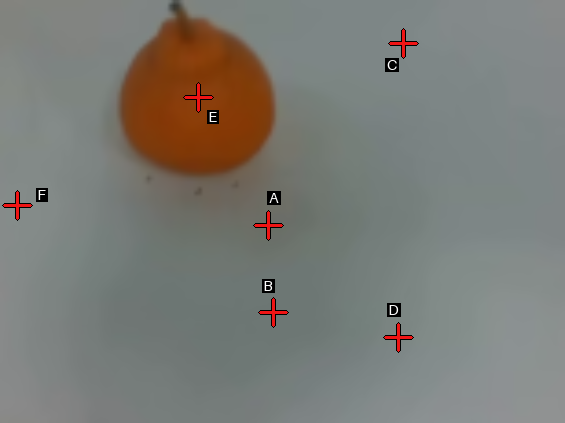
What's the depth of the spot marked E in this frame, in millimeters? 455 mm
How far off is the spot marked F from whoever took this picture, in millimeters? 480 mm
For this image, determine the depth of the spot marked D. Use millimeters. 444 mm
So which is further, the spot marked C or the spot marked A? the spot marked C
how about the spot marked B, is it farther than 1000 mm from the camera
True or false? false
